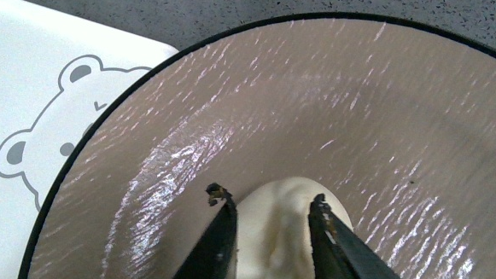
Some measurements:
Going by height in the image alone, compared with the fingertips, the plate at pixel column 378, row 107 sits higher.
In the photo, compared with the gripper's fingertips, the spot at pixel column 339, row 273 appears lower.
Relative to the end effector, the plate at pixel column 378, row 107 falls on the right.
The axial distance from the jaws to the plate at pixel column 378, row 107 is 5.8 cm.
